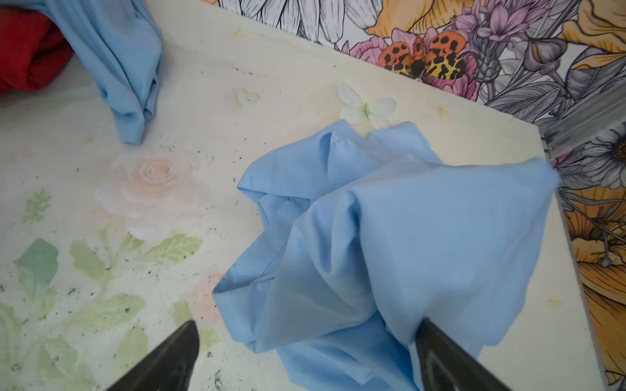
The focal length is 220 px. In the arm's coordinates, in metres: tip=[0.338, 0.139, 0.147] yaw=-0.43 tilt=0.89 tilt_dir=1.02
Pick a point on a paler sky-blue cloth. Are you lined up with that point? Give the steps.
Paler sky-blue cloth: at (396, 238)
Spot straight below the gripper: (284, 317)
Gap right in the image ≈ 0.034 m
Gap up in the image ≈ 0.032 m
Image right, in the arm's axes = (cos(yaw), sin(yaw)) = (cos(-0.43), sin(-0.43)) = (0.909, -0.417)
Image up, in the arm's axes = (-sin(yaw), cos(yaw)) = (0.417, 0.909)
Move = gap right · image right + gap up · image up = 0.034 · (0.909, -0.417) + 0.032 · (0.417, 0.909) = (0.044, 0.015) m
New position = tip + move = (0.338, 0.139) + (0.044, 0.015) = (0.382, 0.154) m
Length of the move = √(0.044² + 0.015²) = 0.046 m
Lined up (within 0.02 m)? 0.046 ≥ 0.02, so no
